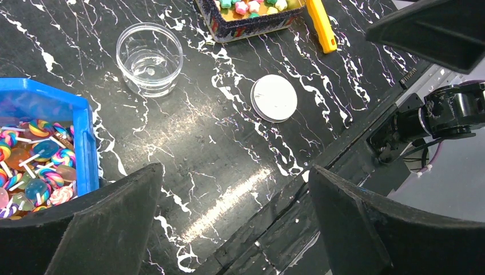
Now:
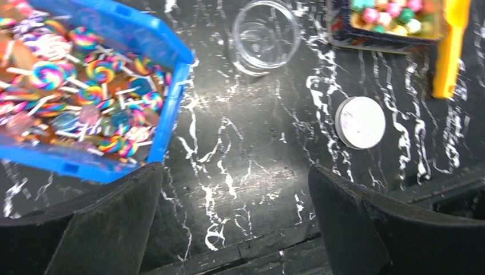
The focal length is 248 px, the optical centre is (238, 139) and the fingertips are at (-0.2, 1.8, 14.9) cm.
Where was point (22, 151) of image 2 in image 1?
out of view
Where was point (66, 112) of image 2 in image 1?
out of view
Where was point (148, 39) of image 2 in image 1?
[35, 102]
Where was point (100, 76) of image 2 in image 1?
out of view
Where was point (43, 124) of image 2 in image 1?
out of view
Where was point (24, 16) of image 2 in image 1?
out of view
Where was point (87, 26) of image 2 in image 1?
out of view
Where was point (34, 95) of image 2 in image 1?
out of view
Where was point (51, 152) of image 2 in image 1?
out of view
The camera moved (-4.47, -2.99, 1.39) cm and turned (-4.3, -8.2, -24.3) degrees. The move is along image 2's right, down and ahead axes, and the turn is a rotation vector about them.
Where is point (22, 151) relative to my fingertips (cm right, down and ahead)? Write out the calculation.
In image 1: out of view, so can't triangulate
Depth by eye ≈ 19.2 cm
Right of the camera ≈ -16.9 cm
Down from the camera ≈ 0.9 cm
Offset = (right, down, depth) − fingertips = (-16.9, 0.9, 19.2) − (-0.2, 1.8, 14.9) = (-16.7, -0.9, 4.3) cm
Would closing now pinch that exact spot? no
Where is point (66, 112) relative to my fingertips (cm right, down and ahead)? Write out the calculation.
In image 1: out of view, so can't triangulate
Depth by eye ≈ 25.9 cm
Right of the camera ≈ -18.2 cm
Down from the camera ≈ -2.9 cm
Offset = (right, down, depth) − fingertips = (-18.2, -2.9, 25.9) − (-0.2, 1.8, 14.9) = (-18.0, -4.7, 11.0) cm
Would closing now pinch that exact spot? no
